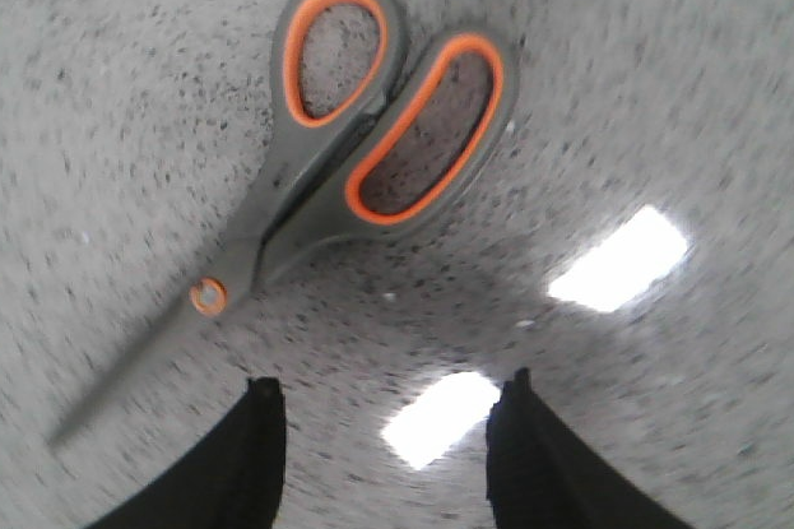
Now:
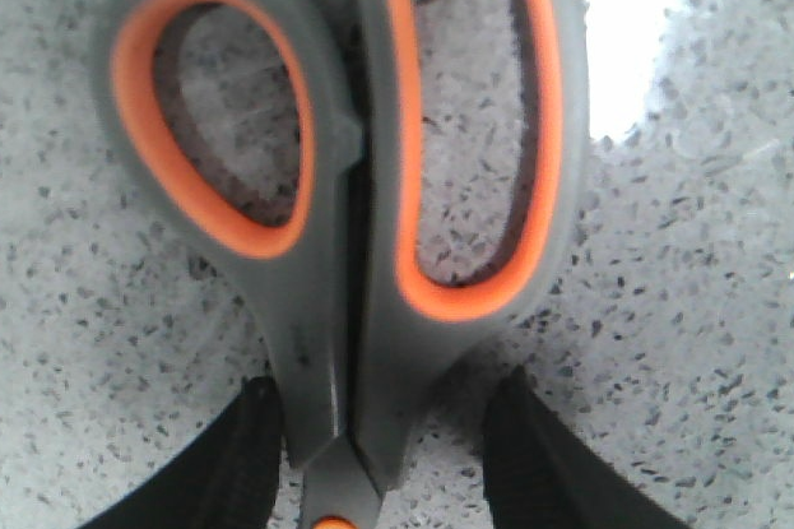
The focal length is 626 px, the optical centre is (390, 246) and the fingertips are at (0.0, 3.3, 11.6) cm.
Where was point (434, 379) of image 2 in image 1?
[327, 241]
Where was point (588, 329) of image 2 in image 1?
[414, 281]
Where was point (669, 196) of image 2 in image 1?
[493, 241]
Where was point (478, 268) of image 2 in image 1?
[387, 212]
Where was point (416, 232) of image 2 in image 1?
[372, 167]
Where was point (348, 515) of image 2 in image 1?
[227, 286]
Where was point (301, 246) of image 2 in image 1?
[317, 130]
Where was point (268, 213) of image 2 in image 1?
[315, 112]
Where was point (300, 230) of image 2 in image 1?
[322, 124]
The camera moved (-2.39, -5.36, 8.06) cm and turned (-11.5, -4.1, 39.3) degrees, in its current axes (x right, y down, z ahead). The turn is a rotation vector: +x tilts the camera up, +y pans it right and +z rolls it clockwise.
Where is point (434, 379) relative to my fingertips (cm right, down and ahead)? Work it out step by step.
Match in image 1: (327, 241)
Lens distortion: small
Corrected for the turn = (327, 241) rotated by (11.5, 4.1, -39.3) degrees = (337, 151)
Disparity in y = 151 − 379 = -228 px
Pixels from centre = 151 − 246 = -95 px
Depth = (focal length × move down − pixels from centre × move ahead) ÷ disparity = (626 × (-5.36) − (-95) × 8.06) ÷ (-228) = (-3355.36 − (-765.7)) ÷ (-228) = -2589.66 ÷ (-228) = 11.4 cm
Right of the camera = (x − centre x) × depth ÷ focal length = (434 − 390) × 11.4 ÷ 626 = 0.8 cm
Down from the camera = (y − centre y) × depth ÷ focal length = (379 − 246) × 11.4 ÷ 626 = 2.4 cm
From the fingertips = (right, down, depth) − fingertips = (0.8, 2.4, 11.4) − (0.0, 3.3, 11.6) = (0.8, -0.9, -0.2) cm
Would the fingertips close on that exact spot? yes
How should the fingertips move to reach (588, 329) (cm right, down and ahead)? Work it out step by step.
Match in image 1: (414, 281)
Lens distortion: small
Corrected for the turn = (414, 281) rotated by (11.5, 4.1, -39.3) degrees = (431, 126)
Disparity in y = 126 − 329 = -203 px
Pixels from centre = 126 − 246 = -120 px
Depth = (focal length × move down − pixels from centre × move ahead) ÷ disparity = (626 × (-5.36) − (-120) × 8.06) ÷ (-203) = (-3355.36 − (-967.2)) ÷ (-203) = -2388.16 ÷ (-203) = 11.8 cm
Right of the camera = (x − centre x) × depth ÷ focal length = (588 − 390) × 11.8 ÷ 626 = 3.7 cm
Down from the camera = (y − centre y) × depth ÷ focal length = (329 − 246) × 11.8 ÷ 626 = 1.6 cm
From the fingertips = (right, down, depth) − fingertips = (3.7, 1.6, 11.8) − (0.0, 3.3, 11.6) = (3.7, -1.7, 0.2) cm
Would the fingertips close on that exact spot? maybe
